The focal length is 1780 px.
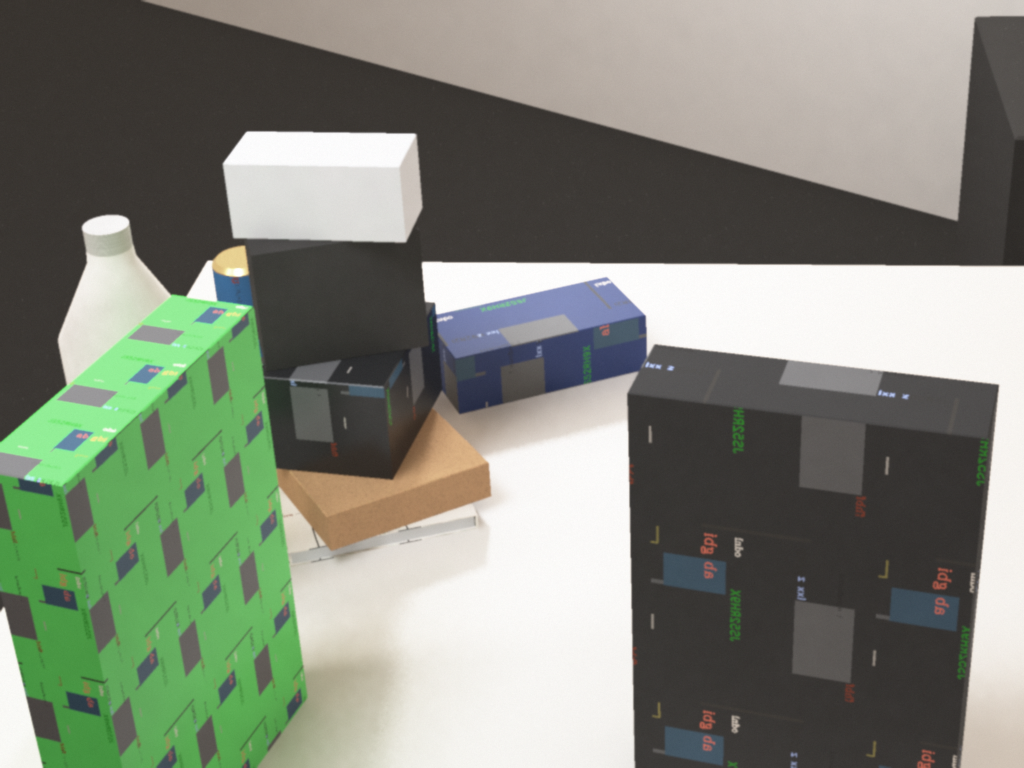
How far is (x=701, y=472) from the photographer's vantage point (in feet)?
3.248

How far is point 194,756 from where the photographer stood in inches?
42.27

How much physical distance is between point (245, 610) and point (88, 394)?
0.199 meters

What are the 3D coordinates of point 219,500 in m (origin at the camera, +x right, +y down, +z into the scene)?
(-0.174, 0.069, 1.057)

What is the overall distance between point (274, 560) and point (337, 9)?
3.684m

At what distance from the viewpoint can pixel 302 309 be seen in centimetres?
133.1

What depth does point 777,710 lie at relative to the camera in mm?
1057

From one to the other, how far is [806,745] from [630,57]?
123.33 inches

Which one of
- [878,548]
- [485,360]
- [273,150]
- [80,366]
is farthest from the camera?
[485,360]

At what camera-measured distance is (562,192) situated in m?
3.861

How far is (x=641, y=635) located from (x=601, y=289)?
58.7cm

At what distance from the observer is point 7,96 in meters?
4.553

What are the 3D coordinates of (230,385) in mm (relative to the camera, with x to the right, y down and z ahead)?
(-166, 1, 1050)

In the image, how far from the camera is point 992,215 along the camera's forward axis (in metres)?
2.488

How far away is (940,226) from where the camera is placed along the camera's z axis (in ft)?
11.882

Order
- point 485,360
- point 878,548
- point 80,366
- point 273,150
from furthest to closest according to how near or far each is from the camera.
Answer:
point 485,360, point 273,150, point 80,366, point 878,548

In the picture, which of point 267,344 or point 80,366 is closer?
point 80,366

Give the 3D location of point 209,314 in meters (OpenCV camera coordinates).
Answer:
(-0.180, -0.041, 1.056)

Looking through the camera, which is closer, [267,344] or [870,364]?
[267,344]

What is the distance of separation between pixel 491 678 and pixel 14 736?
1.062ft

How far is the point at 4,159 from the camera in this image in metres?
4.185

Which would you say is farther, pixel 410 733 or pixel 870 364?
pixel 870 364

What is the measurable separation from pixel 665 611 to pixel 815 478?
0.137 m
